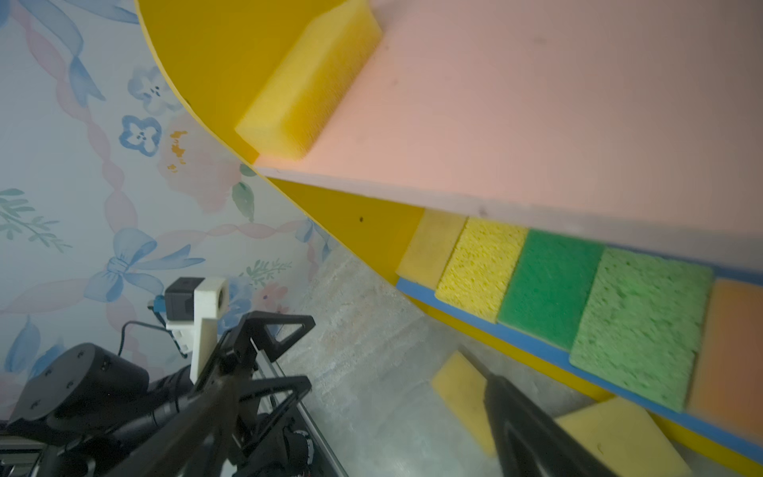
the yellow sponge @ <475, 279> side relative to gripper (left/right) ... right
the yellow sponge @ <475, 279> distance from lens ... 329 mm
